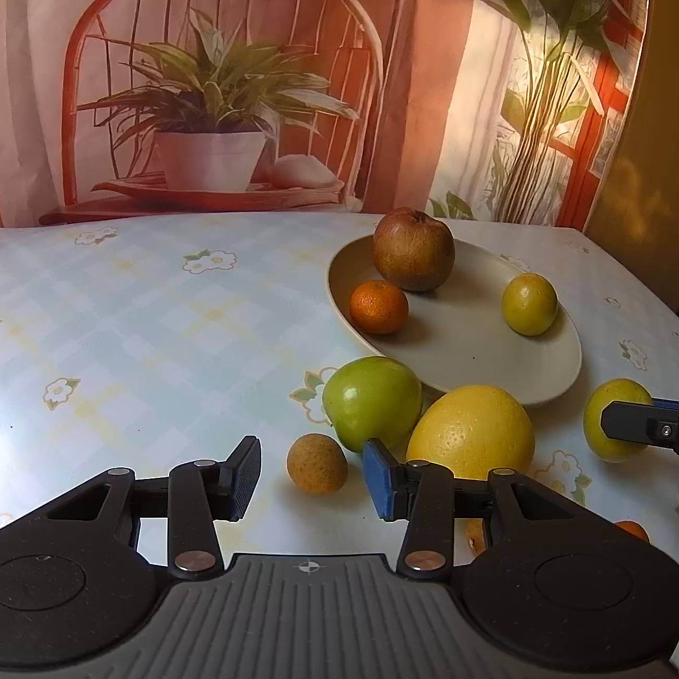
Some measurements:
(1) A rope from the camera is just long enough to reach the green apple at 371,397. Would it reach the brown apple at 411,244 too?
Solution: no
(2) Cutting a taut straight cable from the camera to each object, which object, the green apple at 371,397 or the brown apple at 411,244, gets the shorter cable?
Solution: the green apple
